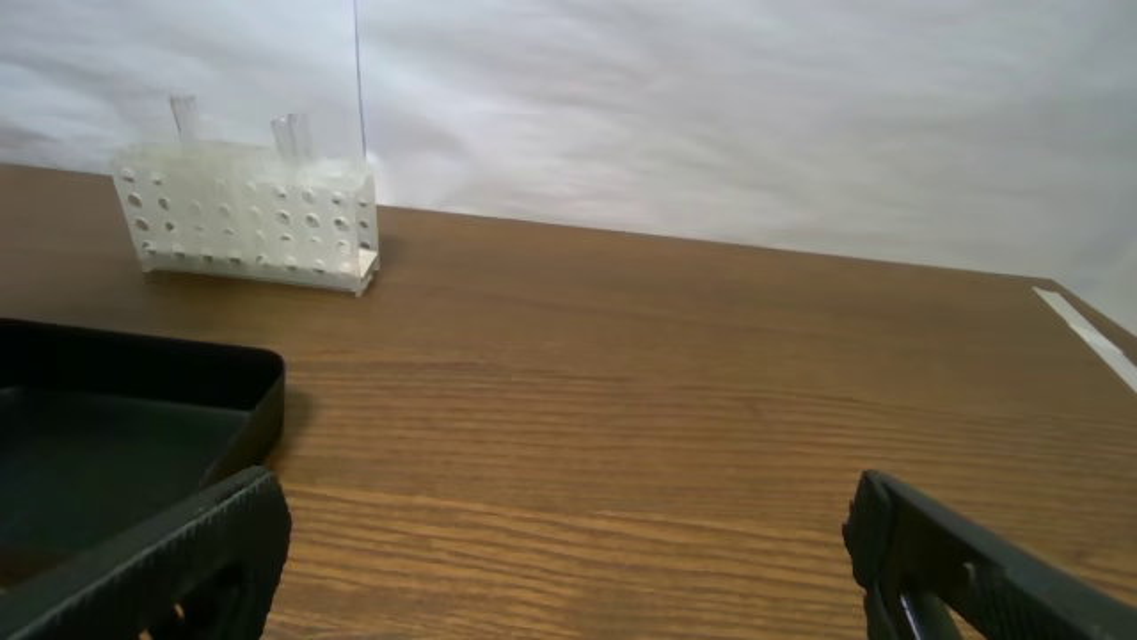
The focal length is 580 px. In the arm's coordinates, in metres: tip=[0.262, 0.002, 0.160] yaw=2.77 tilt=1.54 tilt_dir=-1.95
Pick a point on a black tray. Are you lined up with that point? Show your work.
Black tray: at (139, 415)
Going straight down, the gripper lands: below the picture
Offset right in the picture ≈ -0.234 m
Offset up in the picture ≈ 0.187 m
Picture right, in the arm's axes = (cos(yaw), sin(yaw)) = (cos(2.77), sin(2.77)) = (-0.932, 0.363)
Picture up, in the arm's axes = (-sin(yaw), cos(yaw)) = (-0.363, -0.932)
Move = offset right · picture right + offset up · picture up = -0.234 · (-0.932, 0.363) + 0.187 · (-0.363, -0.932) = (0.150, -0.259) m
Goal = tip + move = (0.262, 0.002) + (0.150, -0.259) = (0.412, -0.257) m
Distance to move = √(0.150² + (-0.259)²) = 0.299 m
Lined up (within 0.02 m)? 0.299 ≥ 0.02, so no
